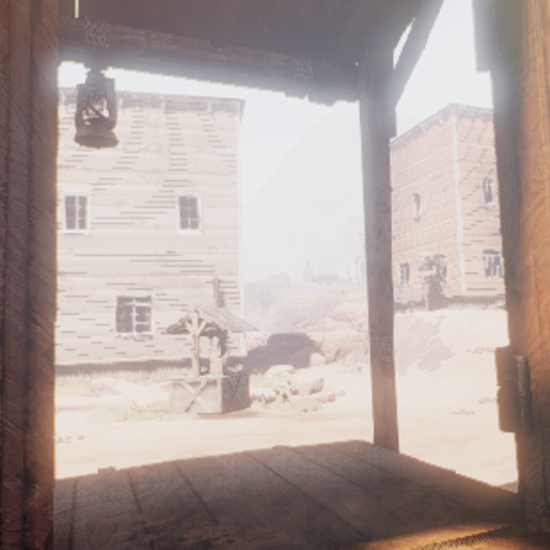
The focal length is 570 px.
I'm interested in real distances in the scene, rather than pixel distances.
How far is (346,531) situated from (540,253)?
121 cm

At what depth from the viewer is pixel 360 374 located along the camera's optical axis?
20750mm

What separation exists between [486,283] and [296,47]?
1082 inches

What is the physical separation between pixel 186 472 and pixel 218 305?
62.9 feet

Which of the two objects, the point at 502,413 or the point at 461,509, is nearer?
the point at 502,413

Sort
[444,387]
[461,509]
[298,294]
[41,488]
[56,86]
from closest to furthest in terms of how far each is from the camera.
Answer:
[41,488] < [56,86] < [461,509] < [444,387] < [298,294]

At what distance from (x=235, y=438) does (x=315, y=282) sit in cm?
6492

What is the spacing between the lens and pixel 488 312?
74.9 feet

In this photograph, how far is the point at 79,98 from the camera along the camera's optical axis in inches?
142

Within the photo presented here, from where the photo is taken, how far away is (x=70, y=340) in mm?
21933

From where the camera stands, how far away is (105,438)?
9.89 metres

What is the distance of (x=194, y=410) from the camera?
13.0 metres

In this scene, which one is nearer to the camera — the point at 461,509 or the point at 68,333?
the point at 461,509

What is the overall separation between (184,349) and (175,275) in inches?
113

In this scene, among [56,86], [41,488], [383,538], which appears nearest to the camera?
[41,488]

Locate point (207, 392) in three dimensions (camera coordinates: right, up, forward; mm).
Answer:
(-1400, -2595, 12926)

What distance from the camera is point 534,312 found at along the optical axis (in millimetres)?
1868

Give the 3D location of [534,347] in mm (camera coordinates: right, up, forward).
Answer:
(905, -254, 1868)

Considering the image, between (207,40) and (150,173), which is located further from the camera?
(150,173)

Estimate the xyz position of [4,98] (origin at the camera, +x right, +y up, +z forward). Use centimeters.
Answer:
(-59, 39, 137)

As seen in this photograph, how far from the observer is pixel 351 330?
28313 mm

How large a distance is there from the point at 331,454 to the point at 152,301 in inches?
774

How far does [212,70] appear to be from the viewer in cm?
375
